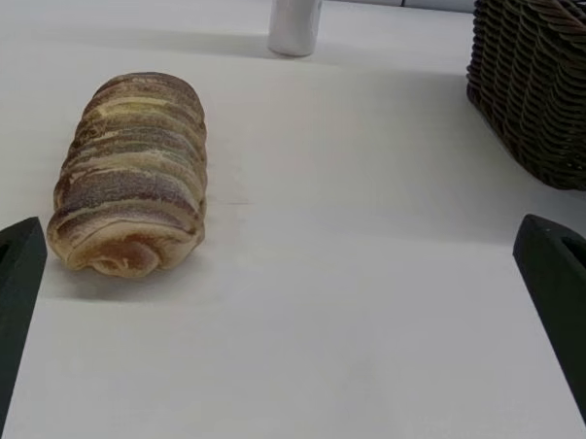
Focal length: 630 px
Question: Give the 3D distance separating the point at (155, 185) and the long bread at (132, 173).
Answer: 1.3 centimeters

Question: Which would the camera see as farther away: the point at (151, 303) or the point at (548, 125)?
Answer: the point at (548, 125)

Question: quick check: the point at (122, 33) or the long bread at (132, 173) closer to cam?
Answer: the long bread at (132, 173)

